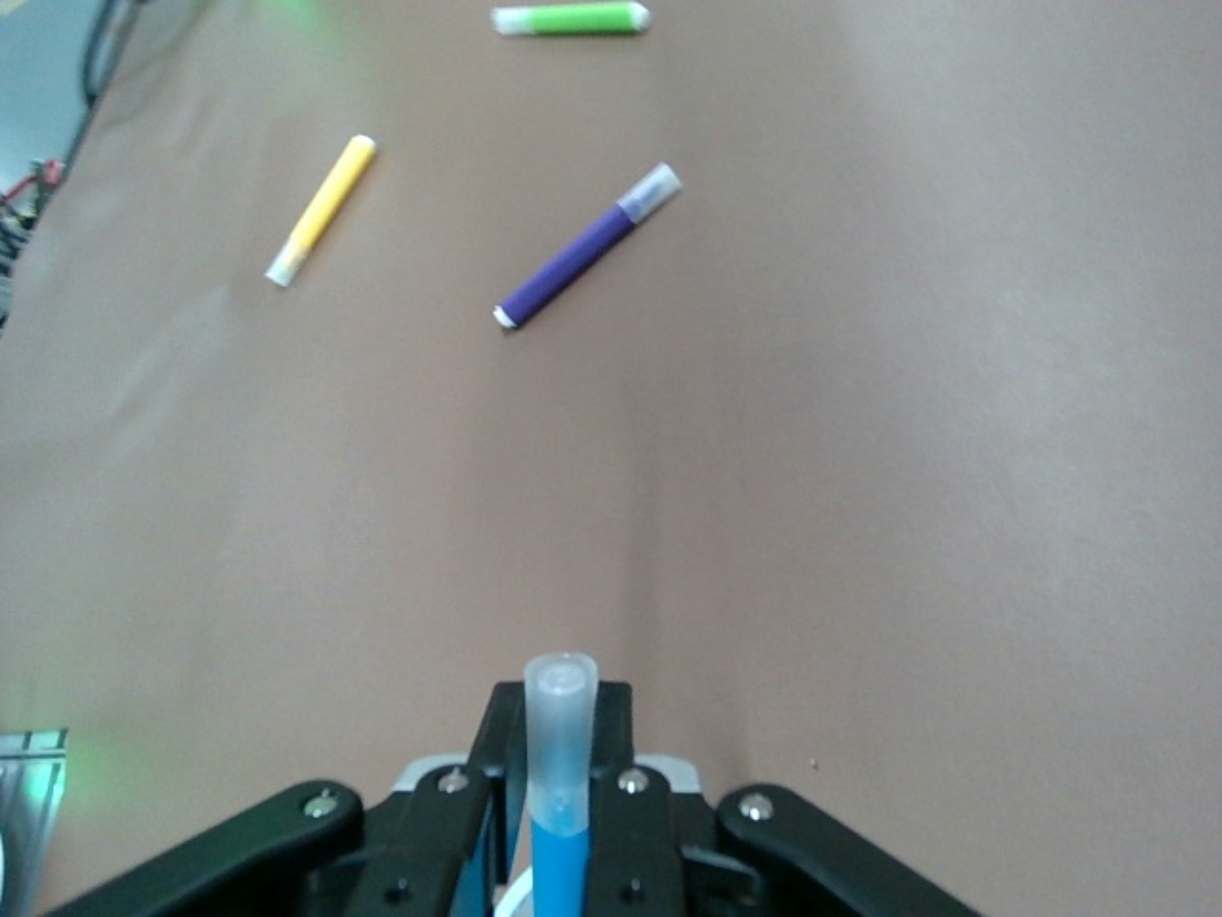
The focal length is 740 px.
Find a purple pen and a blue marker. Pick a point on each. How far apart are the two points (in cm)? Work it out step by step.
Purple pen: pixel (659, 186), depth: about 42.3 cm
Blue marker: pixel (562, 679), depth: about 14.5 cm
Offset across the image: about 20.3 cm
Depth offset = 42.3 - 14.5 = 27.8 cm
Total distance = sqrt(offset across the image^2 + depth offset^2) = sqrt(20.3^2 + 27.8^2) = 34.4 cm
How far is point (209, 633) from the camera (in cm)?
46.6
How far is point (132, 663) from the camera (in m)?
0.49
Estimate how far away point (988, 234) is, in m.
0.34
